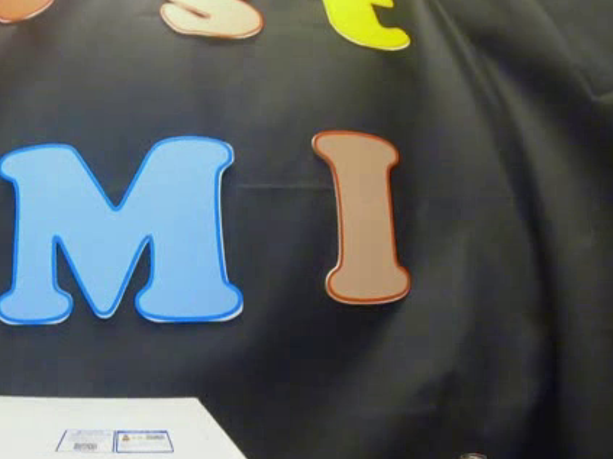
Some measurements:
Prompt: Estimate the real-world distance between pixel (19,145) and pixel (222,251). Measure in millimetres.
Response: Around 350 millimetres, point to point.

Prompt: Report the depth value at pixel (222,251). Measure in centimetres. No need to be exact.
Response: Estimated at 63 centimetres.

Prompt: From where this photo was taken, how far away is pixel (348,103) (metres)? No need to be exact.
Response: Its depth is about 0.76 metres.

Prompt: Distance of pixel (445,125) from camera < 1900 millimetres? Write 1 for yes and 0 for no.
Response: 1

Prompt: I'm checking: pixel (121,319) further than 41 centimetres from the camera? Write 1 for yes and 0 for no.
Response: 1

